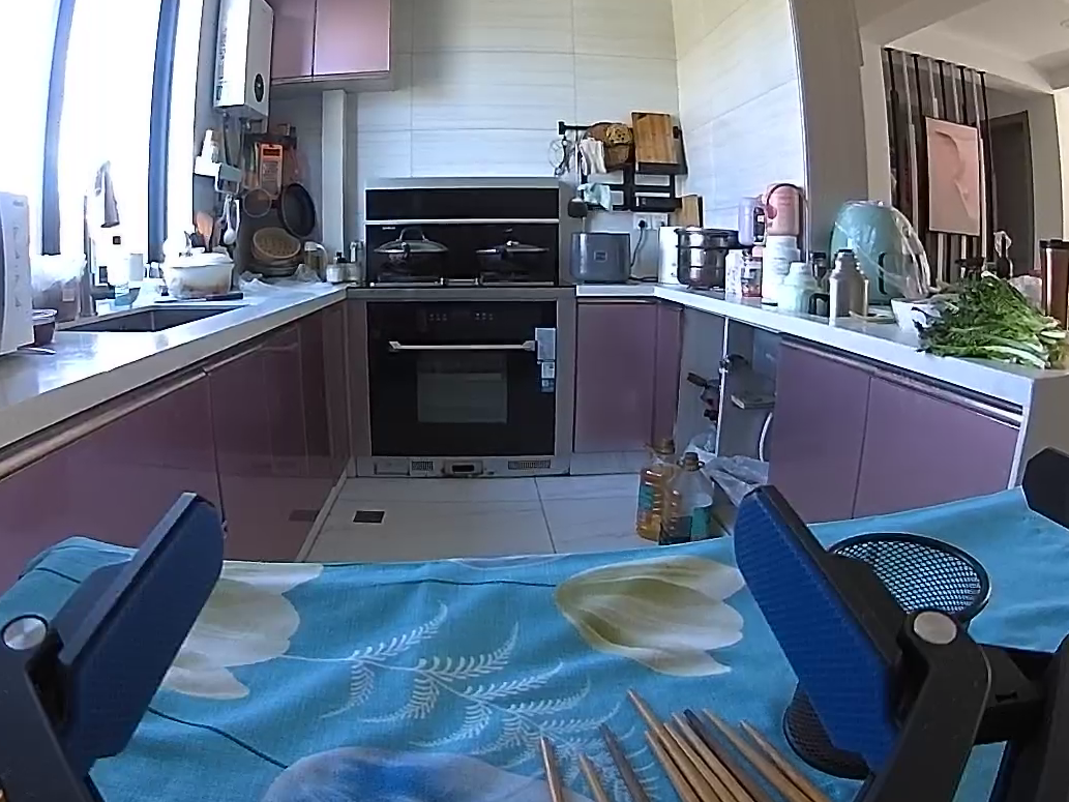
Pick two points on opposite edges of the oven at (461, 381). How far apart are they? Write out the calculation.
Actual size ~ 86.6 cm
Edges: (354, 381), (572, 381)
Size in pixels = 572 - 354 = 218 px
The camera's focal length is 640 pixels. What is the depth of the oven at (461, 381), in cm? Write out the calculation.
Distance = focal length * actual size / size in pixels = 640 * 86.6 / 218 = 254.2 cm
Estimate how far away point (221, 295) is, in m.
2.051
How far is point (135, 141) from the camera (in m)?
2.044
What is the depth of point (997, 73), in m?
2.982
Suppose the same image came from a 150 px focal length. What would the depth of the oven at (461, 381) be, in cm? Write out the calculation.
Distance = focal length * actual size / size in pixels = 150 * 86.6 / 218 = 59.6 cm
